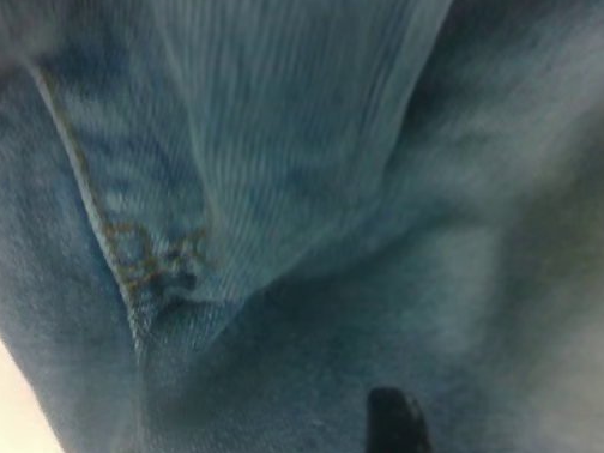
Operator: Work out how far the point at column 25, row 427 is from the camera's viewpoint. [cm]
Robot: 21.4
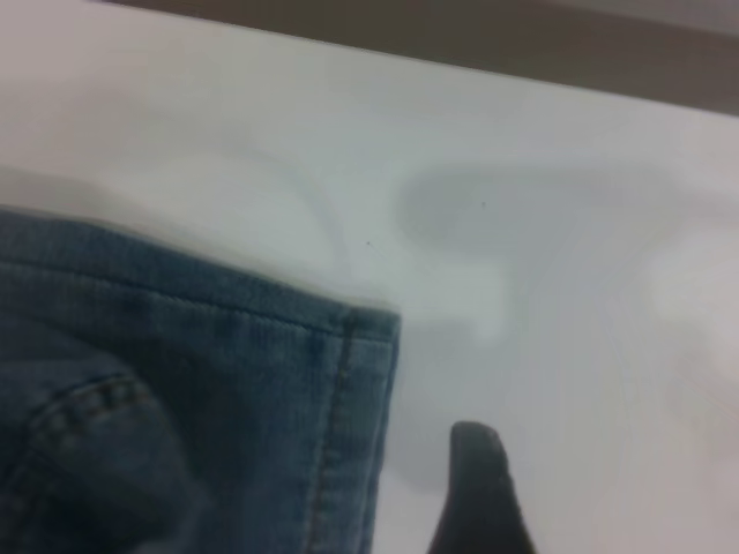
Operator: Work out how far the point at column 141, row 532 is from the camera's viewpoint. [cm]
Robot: 24.8
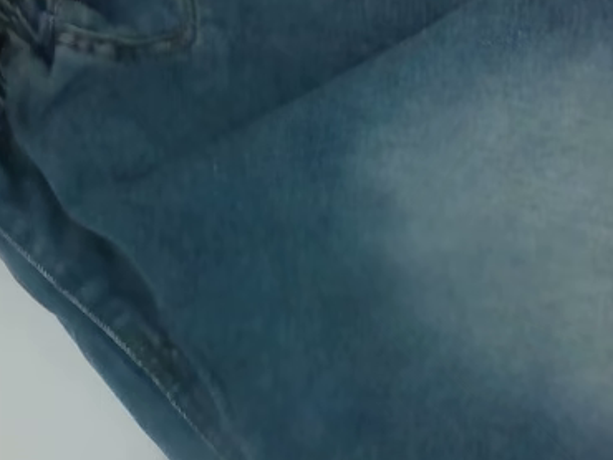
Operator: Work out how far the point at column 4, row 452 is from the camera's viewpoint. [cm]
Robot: 41.5
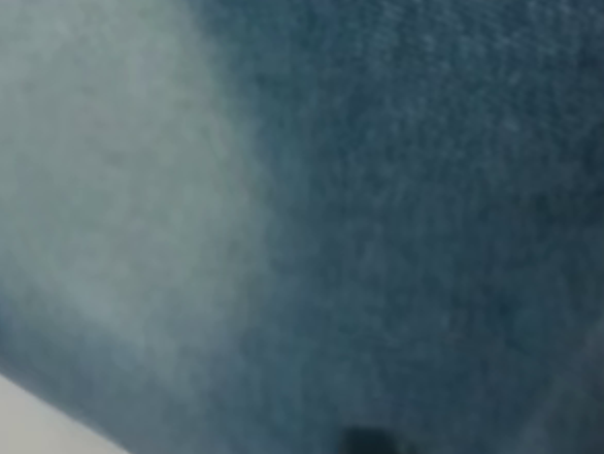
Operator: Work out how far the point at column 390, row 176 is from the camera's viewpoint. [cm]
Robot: 16.5
